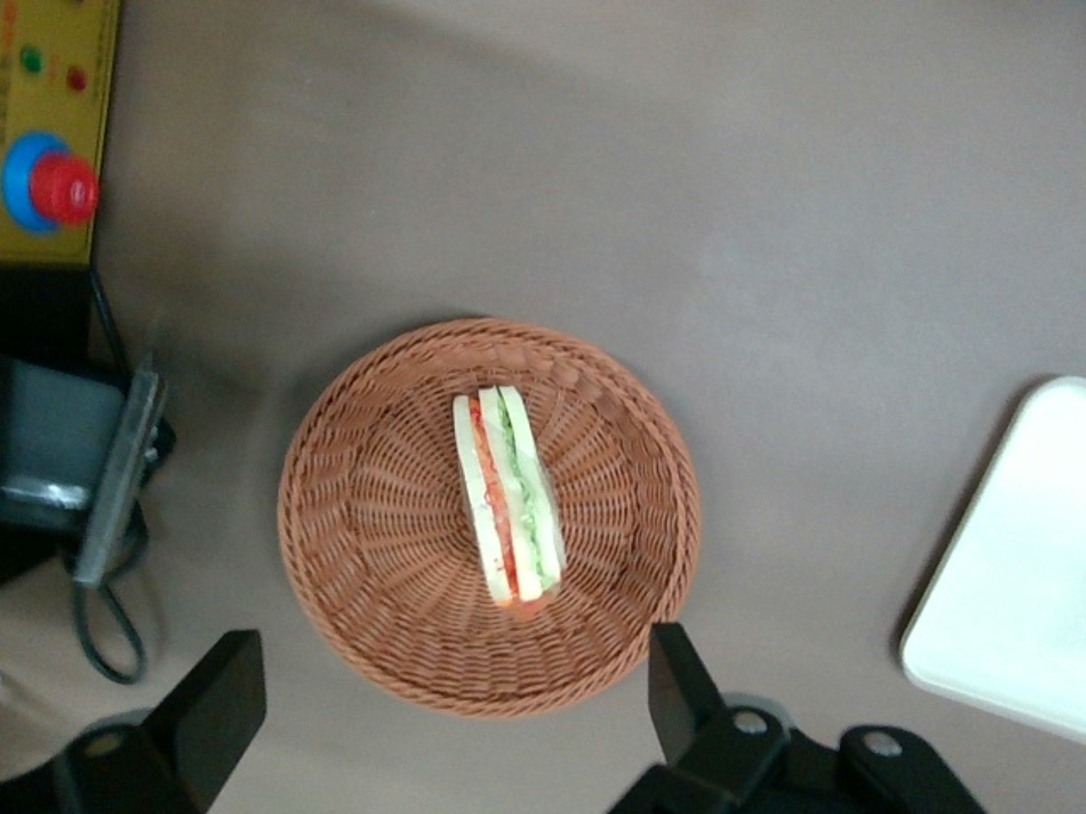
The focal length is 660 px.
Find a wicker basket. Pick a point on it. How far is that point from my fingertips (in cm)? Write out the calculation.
Where the fingertips would meet: at (498, 626), depth ≈ 16.3 cm
Wicker basket: at (365, 543), depth ≈ 50.0 cm
Ahead = object depth - fingertip depth = 50.0 - 16.3 = 33.7 cm
Right of the fingertips ≈ -12.6 cm
Down from the fingertips ≈ 4.5 cm
Total distance = √(ahead² + right² + down²) = √(33.7² + (-12.6)² + 4.5²) = 36.3 cm
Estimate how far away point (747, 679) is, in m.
0.54
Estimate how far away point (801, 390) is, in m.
0.49
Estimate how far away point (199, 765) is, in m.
0.12
